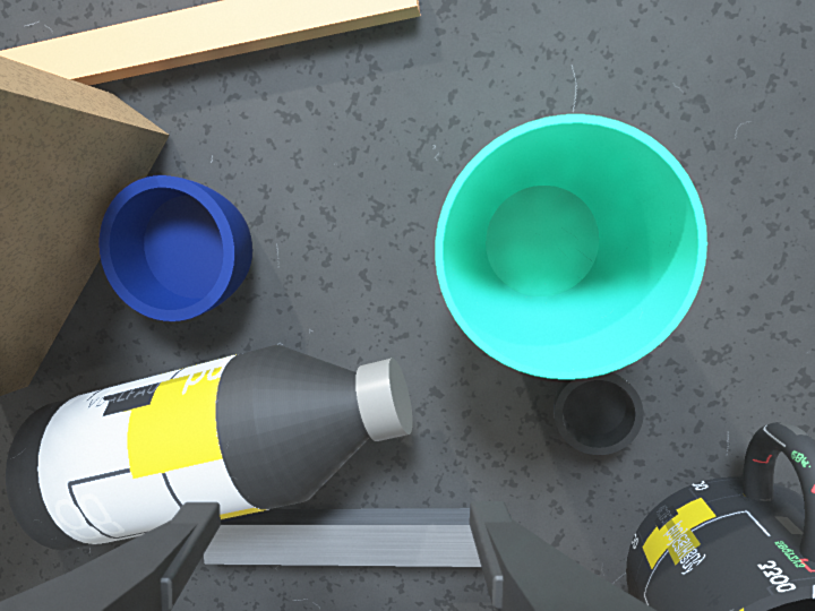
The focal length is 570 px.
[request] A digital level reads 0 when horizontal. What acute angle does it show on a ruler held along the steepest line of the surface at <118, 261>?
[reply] 87°.
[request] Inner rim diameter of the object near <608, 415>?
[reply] 0.028 m.
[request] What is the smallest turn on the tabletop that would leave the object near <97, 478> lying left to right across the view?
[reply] 16°.
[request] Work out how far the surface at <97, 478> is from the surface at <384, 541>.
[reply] 0.118 m.
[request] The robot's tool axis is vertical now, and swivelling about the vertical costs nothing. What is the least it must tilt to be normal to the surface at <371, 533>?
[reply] 0°.
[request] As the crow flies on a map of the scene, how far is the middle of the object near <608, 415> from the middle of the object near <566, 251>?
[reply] 0.072 m.
